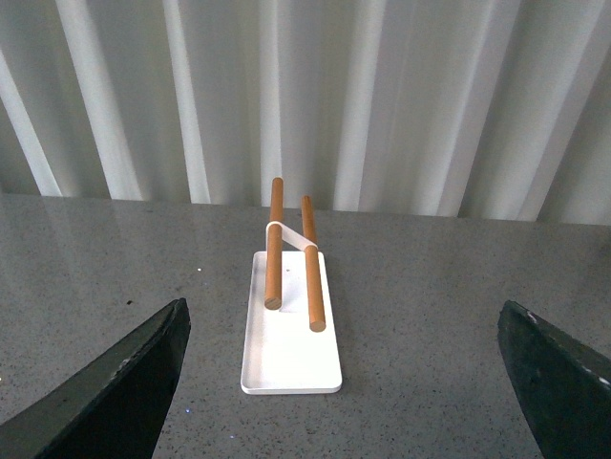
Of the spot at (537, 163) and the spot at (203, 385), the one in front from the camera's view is the spot at (203, 385).
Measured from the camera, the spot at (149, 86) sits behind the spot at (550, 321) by 148mm.
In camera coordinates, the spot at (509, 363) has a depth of 95mm.
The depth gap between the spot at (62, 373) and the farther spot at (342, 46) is 192mm.
